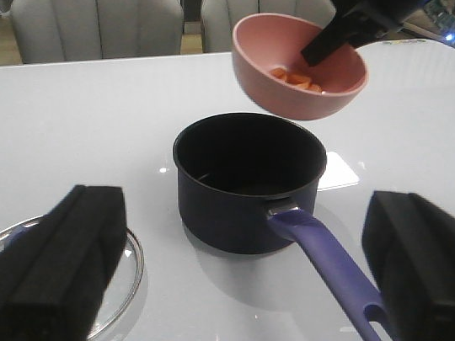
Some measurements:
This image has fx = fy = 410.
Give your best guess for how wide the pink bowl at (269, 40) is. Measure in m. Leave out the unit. 0.126
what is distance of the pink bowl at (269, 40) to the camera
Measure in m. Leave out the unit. 0.440
